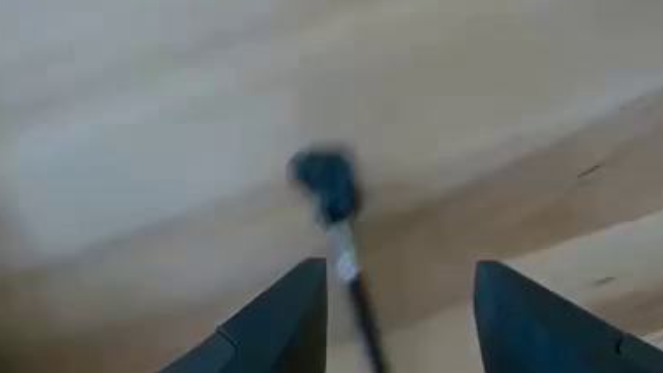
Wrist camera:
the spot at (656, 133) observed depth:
20.7 cm
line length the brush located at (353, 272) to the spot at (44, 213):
12.4 cm
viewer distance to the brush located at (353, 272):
22.0 cm
